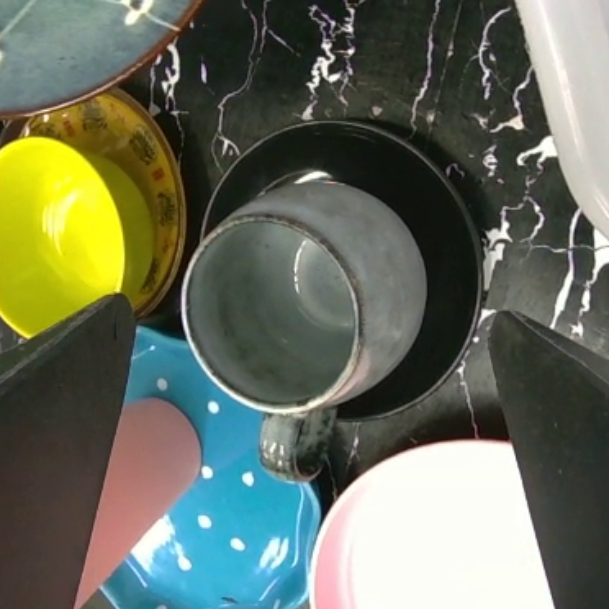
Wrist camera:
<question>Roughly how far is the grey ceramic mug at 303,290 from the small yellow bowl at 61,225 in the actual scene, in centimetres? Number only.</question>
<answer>16.0</answer>
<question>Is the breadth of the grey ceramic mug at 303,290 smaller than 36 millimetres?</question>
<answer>No</answer>
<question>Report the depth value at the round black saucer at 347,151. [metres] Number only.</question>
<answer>0.303</answer>
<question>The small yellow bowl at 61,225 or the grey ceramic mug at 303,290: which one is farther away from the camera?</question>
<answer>small yellow bowl</answer>
